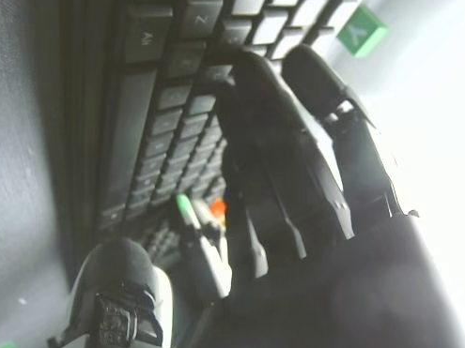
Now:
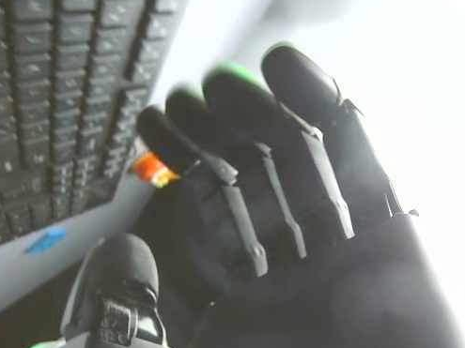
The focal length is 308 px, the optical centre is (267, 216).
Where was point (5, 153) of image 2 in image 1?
[140, 208]
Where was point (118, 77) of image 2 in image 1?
hidden
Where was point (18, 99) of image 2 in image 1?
[165, 173]
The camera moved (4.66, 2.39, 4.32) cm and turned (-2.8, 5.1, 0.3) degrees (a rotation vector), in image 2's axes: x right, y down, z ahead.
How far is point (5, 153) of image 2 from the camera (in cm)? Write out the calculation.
In image 1: (140, 208)
Lens distortion: small
Corrected for the turn = (140, 208) rotated by (2.8, -5.1, -0.3) degrees = (106, 193)
Shift in x = 106 − 5 = 101 px
Pixels from centre = 106 − 267 = -161 px
Depth = (focal length × move right − pixels from centre × move ahead) / shift = (308 × 4.66 − (-161) × 4.32) / 101 = (1435.28 − (-695.52)) / 101 = 2130.8 / 101 = 21.1 cm
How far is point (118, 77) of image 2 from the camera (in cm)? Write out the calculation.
In image 1: hidden, so can't triangulate
Estimated depth ≈ 20.9 cm
